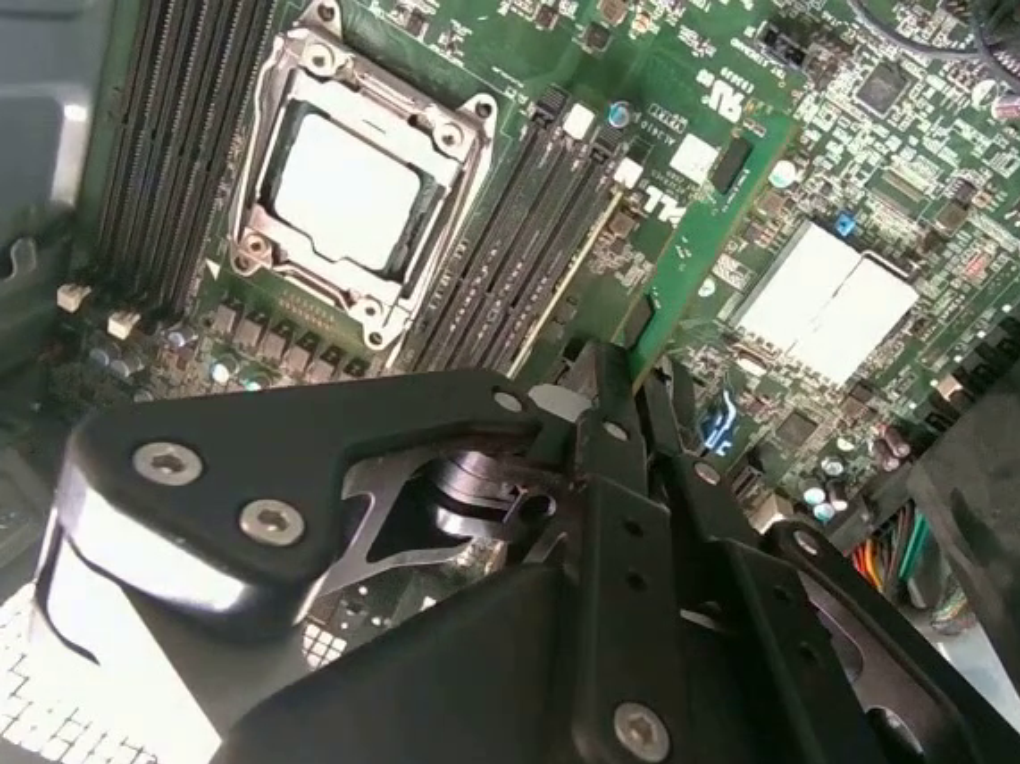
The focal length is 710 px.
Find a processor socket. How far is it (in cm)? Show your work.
Location: (363, 177)
Opposite edges: (253, 123), (460, 233)
Size in the image = sqrt((460 - 253)**2 + (233 - 123)**2) = 234 px
Real size ~ 7.7 cm
Depth = focal length * real size / size in the image = 710 * 7.7 / 234 = 23.4 cm
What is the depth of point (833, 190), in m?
0.228
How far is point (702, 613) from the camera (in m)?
0.102
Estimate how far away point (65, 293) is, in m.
0.259
